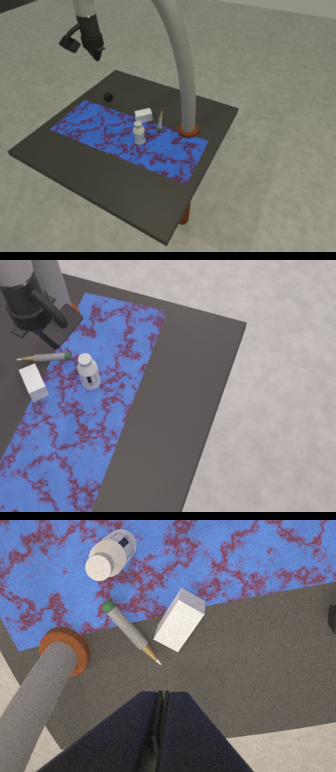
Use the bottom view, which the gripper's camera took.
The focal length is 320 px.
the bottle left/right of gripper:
Left.
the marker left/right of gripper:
Left.
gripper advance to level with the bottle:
10.7 inches.
